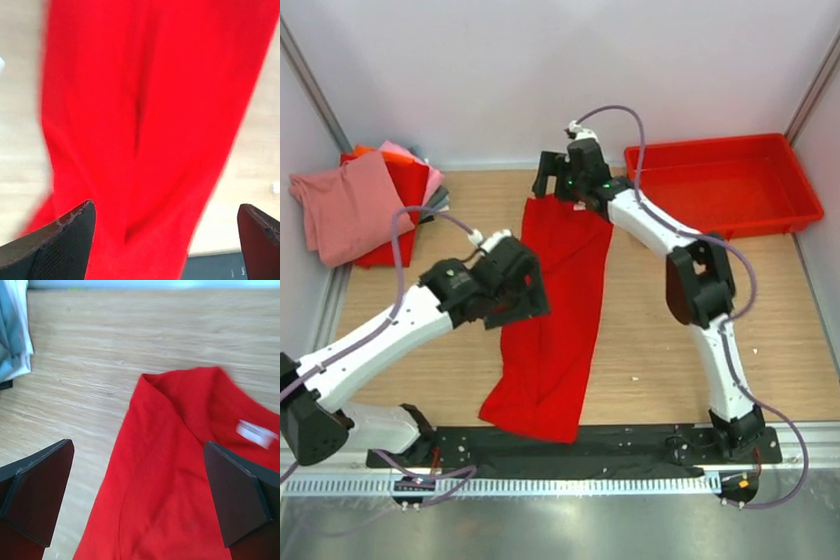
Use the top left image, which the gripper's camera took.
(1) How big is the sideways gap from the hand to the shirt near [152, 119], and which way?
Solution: left: 19 millimetres
